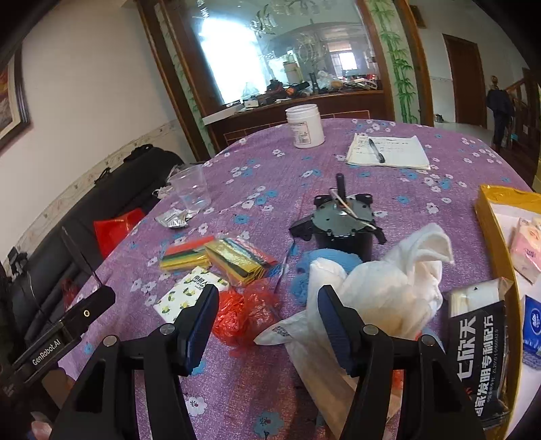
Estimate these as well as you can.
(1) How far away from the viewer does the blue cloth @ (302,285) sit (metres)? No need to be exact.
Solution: 0.16 m
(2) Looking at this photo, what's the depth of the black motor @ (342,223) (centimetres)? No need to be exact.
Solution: 17 cm
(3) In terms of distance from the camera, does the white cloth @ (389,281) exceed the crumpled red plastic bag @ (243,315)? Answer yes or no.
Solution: no
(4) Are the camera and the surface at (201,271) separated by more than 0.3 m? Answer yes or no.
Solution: no
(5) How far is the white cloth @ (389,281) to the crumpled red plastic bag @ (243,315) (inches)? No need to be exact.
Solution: 4 in
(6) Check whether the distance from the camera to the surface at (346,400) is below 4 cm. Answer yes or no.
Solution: no
